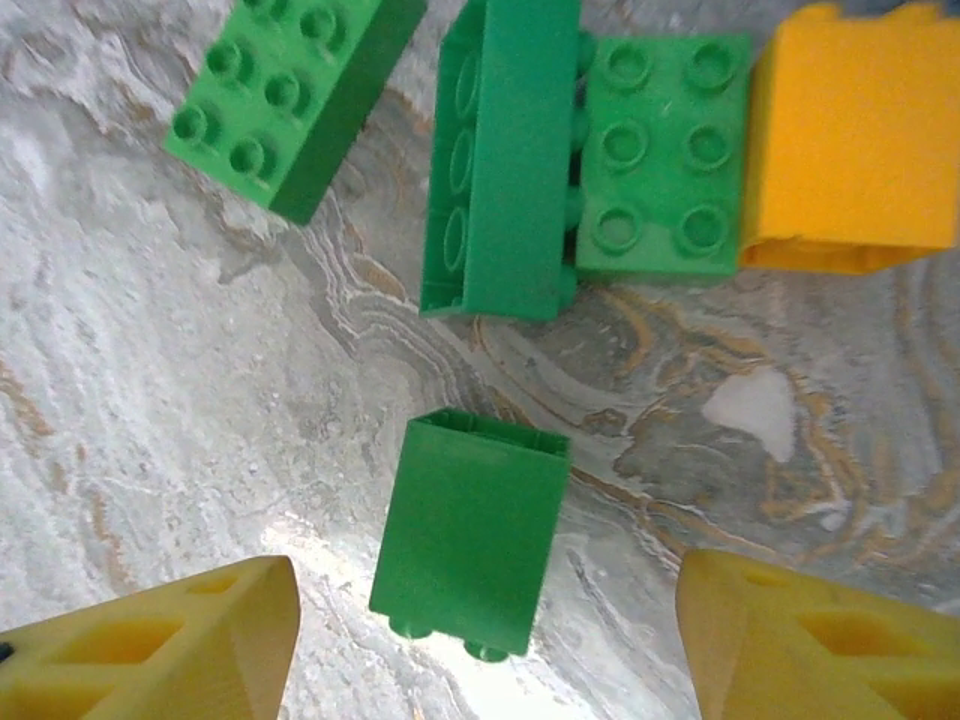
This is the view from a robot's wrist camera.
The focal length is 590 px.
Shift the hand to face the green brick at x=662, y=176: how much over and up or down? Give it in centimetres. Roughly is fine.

right: 3 cm, then up: 6 cm

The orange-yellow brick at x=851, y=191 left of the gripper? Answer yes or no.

no

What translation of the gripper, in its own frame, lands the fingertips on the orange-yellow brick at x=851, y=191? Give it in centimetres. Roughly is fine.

right: 6 cm, then up: 6 cm, then forward: 3 cm

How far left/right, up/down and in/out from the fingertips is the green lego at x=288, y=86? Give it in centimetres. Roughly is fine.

left: 4 cm, then up: 7 cm, then forward: 7 cm

